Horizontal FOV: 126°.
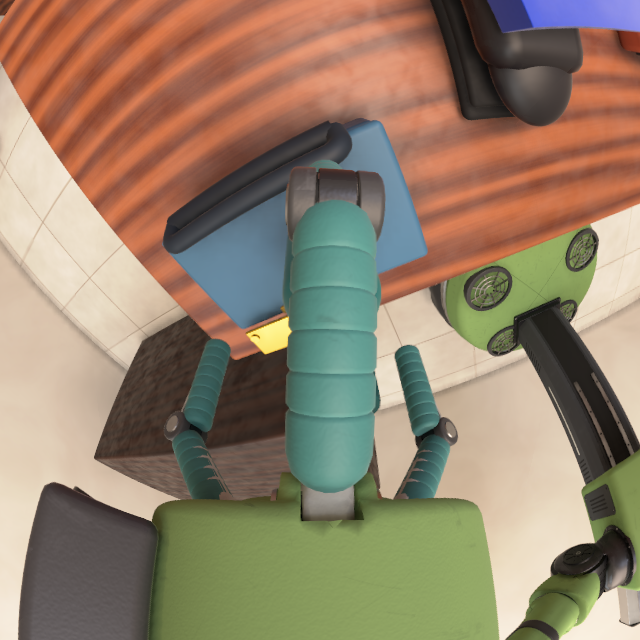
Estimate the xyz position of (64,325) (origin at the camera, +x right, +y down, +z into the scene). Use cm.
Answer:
(-115.0, 2.5, 95.1)

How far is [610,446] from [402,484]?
0.688 m

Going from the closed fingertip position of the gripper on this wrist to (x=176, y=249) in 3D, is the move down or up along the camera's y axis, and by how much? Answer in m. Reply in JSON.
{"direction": "up", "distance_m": 0.047}

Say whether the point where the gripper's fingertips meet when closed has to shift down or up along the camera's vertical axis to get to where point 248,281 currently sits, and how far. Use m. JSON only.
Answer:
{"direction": "up", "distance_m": 0.032}

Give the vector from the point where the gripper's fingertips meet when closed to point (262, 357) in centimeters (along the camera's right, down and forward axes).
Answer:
(-12.2, 8.7, 48.2)

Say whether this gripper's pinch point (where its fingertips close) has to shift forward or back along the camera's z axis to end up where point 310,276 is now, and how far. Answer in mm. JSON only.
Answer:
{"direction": "back", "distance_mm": 90}

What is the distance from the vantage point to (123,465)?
0.661 m

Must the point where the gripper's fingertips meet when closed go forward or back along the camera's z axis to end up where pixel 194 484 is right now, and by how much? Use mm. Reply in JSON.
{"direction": "back", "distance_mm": 49}

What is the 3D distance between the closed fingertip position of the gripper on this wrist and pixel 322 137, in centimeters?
12.3

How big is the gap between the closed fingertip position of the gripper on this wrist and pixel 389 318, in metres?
0.925

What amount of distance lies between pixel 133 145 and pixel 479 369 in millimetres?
1489

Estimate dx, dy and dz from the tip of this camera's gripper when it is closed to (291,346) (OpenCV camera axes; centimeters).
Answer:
(-0.2, 1.0, -8.9)

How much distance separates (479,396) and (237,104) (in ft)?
4.740

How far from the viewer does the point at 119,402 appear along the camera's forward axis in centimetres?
81.6

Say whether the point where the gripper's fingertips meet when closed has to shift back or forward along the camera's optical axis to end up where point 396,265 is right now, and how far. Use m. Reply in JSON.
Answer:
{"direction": "forward", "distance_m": 0.143}

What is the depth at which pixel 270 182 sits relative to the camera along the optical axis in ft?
0.554

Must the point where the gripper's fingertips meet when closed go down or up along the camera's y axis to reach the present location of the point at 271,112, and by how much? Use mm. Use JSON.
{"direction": "up", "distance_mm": 193}

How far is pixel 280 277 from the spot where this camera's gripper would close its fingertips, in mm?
156

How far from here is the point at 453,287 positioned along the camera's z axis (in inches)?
26.96

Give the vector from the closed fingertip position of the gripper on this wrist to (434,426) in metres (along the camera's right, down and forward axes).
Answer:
(0.052, 0.053, -0.017)
